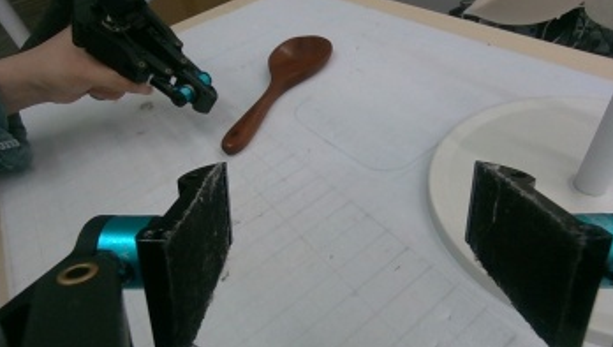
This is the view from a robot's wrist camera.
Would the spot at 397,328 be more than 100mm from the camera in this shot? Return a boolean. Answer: true
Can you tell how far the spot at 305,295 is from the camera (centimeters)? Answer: 24.5cm
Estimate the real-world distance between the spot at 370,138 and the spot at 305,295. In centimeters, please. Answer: 15.8cm
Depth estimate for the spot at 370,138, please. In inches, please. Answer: 13.5in
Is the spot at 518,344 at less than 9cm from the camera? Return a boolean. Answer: false
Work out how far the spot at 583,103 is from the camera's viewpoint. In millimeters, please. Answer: 307mm
